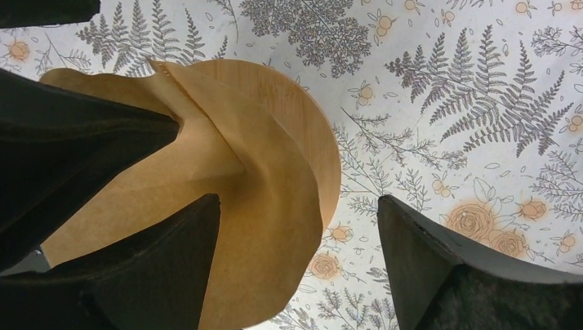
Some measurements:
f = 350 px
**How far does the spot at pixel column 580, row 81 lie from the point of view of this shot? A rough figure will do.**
28 centimetres

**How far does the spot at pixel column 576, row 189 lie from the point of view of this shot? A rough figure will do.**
30 centimetres

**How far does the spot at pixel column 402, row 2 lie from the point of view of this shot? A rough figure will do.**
29 centimetres

